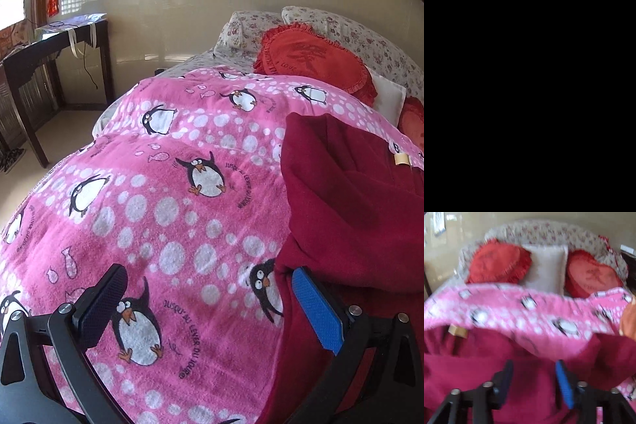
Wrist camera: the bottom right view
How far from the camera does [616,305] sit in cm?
30.3

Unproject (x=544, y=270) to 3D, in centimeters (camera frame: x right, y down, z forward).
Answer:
(7.4, -25.8, 57.0)

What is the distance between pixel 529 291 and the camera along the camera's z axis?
317mm

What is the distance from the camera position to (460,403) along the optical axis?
0.05 m

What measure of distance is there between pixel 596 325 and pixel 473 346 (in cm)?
25.5

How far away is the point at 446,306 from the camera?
26.2 cm

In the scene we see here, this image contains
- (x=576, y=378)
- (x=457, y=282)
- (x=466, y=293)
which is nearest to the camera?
(x=576, y=378)

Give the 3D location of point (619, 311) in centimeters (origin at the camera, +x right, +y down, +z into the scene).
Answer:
(29.1, -3.4, 28.8)

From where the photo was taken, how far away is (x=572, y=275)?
2.069 ft

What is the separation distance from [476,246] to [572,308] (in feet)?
2.67

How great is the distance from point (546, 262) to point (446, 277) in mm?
1323

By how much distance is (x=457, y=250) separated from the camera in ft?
3.04

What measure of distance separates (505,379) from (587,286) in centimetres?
66.1

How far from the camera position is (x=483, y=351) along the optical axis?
178mm

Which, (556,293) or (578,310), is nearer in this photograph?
(578,310)

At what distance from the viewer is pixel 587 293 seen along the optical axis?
0.59 metres

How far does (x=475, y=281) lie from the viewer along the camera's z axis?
22.13 inches

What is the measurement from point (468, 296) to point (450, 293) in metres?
0.09

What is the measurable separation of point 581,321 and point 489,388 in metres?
0.22

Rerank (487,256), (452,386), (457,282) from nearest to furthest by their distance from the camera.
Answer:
(452,386) → (487,256) → (457,282)

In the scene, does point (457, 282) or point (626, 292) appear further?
point (457, 282)

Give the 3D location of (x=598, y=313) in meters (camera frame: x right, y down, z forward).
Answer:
(0.183, -0.019, 0.263)

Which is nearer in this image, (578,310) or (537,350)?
(537,350)
